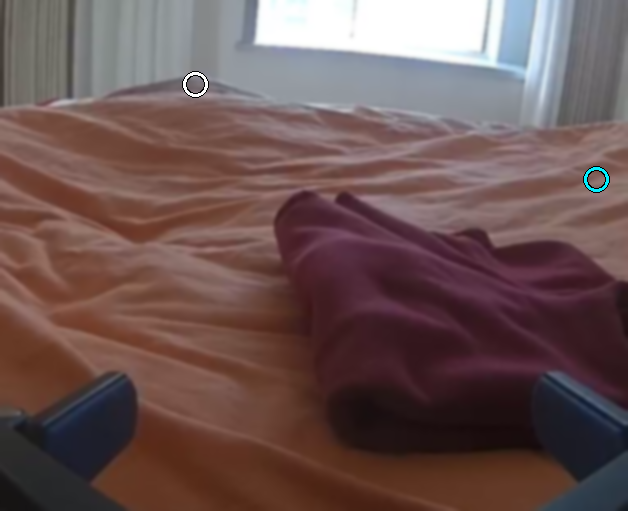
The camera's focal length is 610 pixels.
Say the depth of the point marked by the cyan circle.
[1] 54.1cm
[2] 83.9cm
2
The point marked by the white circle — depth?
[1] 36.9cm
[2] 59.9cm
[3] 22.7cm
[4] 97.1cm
4
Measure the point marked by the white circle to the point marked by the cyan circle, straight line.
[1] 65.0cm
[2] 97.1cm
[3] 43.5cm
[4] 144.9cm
1
